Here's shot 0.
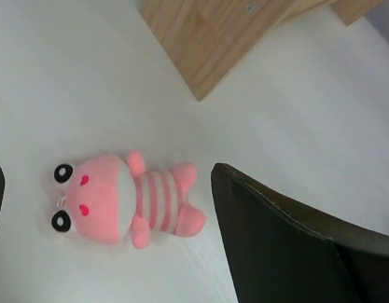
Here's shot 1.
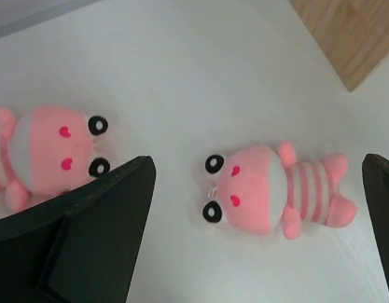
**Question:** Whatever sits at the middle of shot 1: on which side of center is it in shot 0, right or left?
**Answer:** left

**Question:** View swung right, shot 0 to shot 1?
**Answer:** no

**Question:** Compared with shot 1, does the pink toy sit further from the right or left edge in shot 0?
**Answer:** right

